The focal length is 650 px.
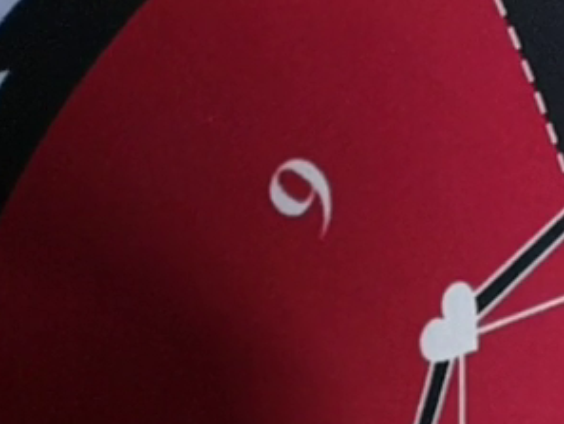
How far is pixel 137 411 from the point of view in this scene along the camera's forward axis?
0.306 feet

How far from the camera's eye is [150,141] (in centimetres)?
9.2

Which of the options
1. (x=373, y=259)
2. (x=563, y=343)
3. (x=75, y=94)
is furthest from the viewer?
(x=563, y=343)

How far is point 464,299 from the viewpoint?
123 millimetres

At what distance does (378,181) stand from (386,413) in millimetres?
43

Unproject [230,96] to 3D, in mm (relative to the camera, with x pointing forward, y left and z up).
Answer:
(97, 8, 18)

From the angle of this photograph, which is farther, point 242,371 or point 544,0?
point 544,0

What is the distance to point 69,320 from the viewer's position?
0.288 ft

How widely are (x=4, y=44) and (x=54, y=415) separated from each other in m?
0.053

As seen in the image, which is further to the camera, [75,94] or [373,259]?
[373,259]

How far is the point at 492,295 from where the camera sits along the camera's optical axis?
127 millimetres

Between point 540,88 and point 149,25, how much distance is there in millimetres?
84

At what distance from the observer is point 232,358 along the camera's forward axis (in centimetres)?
10.0

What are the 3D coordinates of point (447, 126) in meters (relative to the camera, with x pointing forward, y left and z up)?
(0.118, -0.031, 0.016)

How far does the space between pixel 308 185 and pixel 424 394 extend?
48mm

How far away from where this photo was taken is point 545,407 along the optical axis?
0.140 meters

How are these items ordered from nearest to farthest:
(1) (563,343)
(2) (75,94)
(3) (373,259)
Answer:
1. (2) (75,94)
2. (3) (373,259)
3. (1) (563,343)

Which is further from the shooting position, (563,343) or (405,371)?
(563,343)

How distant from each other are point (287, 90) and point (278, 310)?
3.5 centimetres

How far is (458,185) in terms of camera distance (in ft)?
0.394

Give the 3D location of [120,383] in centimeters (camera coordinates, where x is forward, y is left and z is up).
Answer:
(9.2, 2.4, -2.5)

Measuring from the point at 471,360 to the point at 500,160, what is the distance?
0.135 ft

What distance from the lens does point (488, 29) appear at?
0.122 metres
